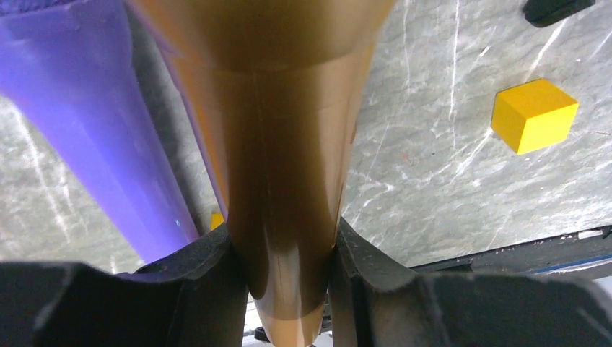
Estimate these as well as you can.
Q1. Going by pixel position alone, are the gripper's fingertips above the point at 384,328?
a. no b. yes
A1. b.

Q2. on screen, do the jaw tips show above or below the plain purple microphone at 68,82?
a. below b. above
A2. a.

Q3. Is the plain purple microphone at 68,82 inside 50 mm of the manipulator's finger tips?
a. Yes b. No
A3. b.

